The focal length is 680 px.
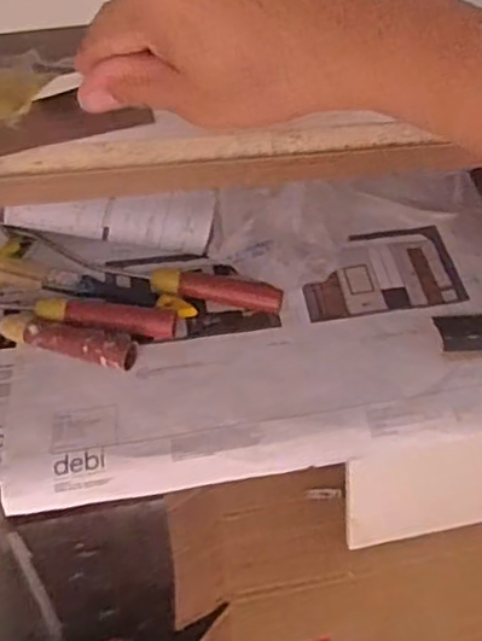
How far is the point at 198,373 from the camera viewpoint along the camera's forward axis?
0.589 metres

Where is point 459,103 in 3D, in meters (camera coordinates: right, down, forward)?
(0.080, -0.079, 0.231)

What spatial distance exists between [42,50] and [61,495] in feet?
1.087

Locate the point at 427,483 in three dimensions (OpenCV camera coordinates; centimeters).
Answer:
(30.1, 25.7, 112.3)

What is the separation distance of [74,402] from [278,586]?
0.659 metres

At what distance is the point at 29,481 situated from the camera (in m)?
0.550

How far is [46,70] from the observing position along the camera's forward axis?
1.147 ft

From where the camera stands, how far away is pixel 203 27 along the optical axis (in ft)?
0.777

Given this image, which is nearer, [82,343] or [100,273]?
[82,343]

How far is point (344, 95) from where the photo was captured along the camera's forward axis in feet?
0.792

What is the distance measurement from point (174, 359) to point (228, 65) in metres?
0.381

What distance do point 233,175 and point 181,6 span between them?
0.378 ft

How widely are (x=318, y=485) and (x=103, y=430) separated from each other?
648mm

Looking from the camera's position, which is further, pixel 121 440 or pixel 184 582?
pixel 184 582

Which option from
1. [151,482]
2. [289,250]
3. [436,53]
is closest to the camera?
[436,53]

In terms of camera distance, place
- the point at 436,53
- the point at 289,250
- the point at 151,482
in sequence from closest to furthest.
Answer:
the point at 436,53, the point at 151,482, the point at 289,250

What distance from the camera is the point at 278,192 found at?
60.7cm

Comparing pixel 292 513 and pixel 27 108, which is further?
pixel 292 513

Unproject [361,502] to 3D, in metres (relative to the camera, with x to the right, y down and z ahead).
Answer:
(0.192, 0.279, 1.110)

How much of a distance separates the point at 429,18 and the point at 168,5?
0.096 meters

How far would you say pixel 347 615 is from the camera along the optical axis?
108.5 cm

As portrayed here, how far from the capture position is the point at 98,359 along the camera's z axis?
0.584 metres

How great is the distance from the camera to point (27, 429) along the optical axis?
571mm
